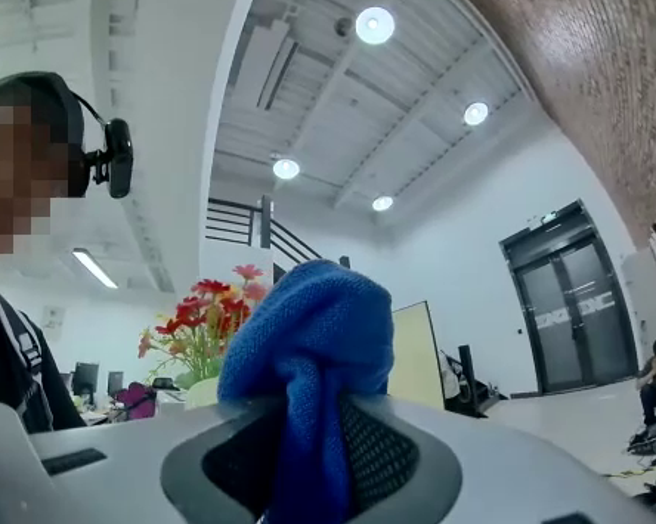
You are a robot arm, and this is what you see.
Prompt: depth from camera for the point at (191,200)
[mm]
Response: 1581 mm

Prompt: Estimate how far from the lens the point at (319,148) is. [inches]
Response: 211.8 in

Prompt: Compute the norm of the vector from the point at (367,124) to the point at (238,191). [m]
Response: 3.626 m

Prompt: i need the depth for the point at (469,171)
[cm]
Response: 526.1 cm

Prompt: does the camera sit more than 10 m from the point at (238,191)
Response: nope

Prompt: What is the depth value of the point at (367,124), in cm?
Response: 489.3 cm

